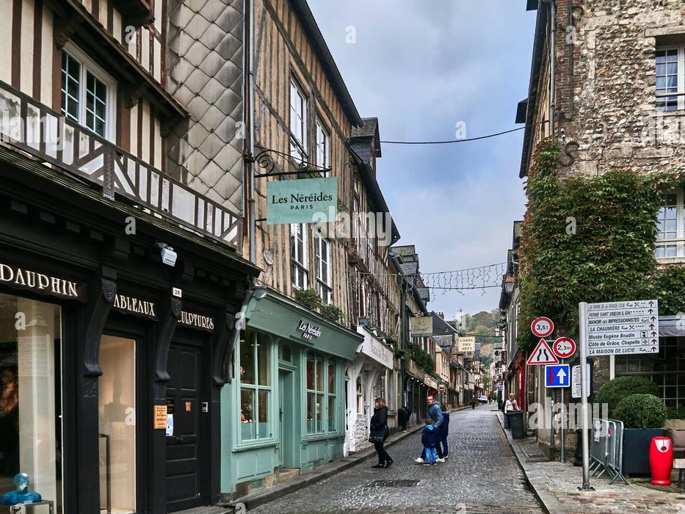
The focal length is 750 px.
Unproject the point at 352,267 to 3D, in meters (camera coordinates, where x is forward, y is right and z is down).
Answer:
(21.64, 0.30, 0.31)

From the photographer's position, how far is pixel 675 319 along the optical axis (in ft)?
47.0

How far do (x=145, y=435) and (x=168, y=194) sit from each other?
293 centimetres

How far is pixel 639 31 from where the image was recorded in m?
16.3

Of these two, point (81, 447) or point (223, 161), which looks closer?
point (81, 447)

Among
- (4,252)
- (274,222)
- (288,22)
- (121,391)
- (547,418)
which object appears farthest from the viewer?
(547,418)

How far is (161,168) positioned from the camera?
11219 mm

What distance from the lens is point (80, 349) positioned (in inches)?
297

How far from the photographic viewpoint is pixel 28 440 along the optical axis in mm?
7013

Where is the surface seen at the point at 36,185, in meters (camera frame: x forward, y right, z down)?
(6.42, -2.59, -0.61)

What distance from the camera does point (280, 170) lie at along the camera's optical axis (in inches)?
551

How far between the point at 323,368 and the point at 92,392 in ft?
32.1

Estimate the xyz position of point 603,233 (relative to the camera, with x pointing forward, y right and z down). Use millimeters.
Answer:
(15742, 5473, -483)

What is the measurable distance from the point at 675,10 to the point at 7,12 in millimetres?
14009

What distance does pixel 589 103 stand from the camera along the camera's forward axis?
16497mm

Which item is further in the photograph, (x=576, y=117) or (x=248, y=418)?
(x=576, y=117)

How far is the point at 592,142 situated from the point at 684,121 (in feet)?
6.24

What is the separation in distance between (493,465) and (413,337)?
23941 millimetres

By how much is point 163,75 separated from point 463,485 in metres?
7.99

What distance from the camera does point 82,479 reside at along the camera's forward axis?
738 centimetres

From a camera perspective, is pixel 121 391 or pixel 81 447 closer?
pixel 81 447

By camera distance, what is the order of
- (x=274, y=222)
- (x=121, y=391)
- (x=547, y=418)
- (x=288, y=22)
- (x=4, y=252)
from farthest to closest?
1. (x=547, y=418)
2. (x=288, y=22)
3. (x=274, y=222)
4. (x=121, y=391)
5. (x=4, y=252)

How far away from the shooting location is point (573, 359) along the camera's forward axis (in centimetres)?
1674
